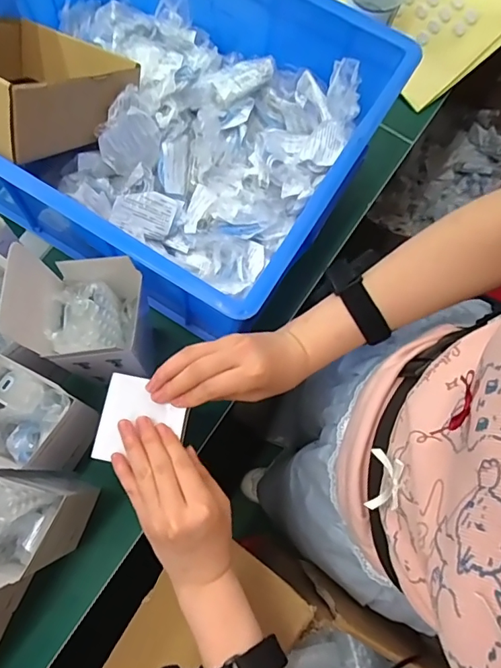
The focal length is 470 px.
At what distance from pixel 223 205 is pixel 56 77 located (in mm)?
283

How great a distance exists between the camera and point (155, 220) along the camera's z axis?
55.2 cm

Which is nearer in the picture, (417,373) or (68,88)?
(417,373)

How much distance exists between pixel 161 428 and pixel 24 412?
11.2 centimetres

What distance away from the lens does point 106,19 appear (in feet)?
1.871

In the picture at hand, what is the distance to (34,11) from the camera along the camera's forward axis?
58.0cm

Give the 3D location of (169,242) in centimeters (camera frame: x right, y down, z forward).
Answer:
(-10.2, -11.0, 57.2)

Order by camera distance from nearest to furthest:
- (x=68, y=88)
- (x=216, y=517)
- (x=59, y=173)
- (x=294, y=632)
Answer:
1. (x=216, y=517)
2. (x=294, y=632)
3. (x=68, y=88)
4. (x=59, y=173)

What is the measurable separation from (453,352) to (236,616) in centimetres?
24.8

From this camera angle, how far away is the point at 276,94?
0.574m

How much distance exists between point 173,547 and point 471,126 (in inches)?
52.36

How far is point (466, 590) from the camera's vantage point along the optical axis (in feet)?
0.690

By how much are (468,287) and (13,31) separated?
591 millimetres

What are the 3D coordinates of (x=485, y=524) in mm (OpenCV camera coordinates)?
(101, 84, 214)

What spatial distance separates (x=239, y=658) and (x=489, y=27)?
76.8 cm

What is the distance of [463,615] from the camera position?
0.682 feet

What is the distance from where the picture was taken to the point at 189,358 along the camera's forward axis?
37.0 cm

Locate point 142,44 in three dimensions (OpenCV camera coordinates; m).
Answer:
(-0.135, -0.350, 0.578)

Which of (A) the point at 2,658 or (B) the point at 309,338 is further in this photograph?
(A) the point at 2,658

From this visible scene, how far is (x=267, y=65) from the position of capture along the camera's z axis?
0.559m

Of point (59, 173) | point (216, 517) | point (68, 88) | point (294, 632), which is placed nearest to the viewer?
point (216, 517)

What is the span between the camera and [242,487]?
1.213 m

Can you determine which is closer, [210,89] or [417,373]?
[417,373]
